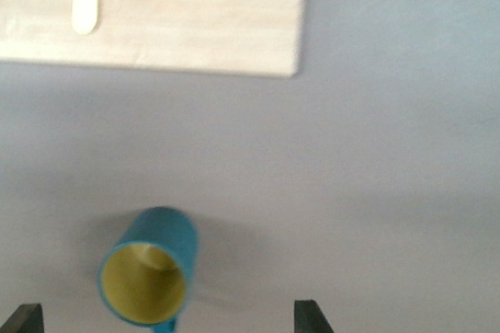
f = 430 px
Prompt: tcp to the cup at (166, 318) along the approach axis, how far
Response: 0.20 metres or so.

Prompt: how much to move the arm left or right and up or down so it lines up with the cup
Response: Shift it 0.02 metres to the left and 0.11 metres down.

